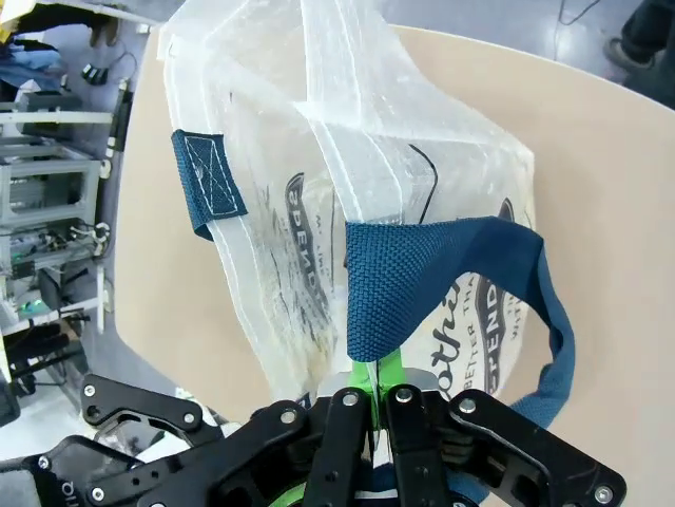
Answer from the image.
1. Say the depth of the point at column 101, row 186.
1.96 meters.
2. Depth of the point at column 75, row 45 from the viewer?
1.87 meters.
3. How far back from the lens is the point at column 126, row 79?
1.66 meters.
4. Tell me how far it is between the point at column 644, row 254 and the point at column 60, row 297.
2.84 meters.
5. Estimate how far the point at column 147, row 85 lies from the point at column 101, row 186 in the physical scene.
1.81 meters.
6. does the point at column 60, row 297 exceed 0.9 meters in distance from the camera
Yes.
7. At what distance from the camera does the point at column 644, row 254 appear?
0.30 meters.
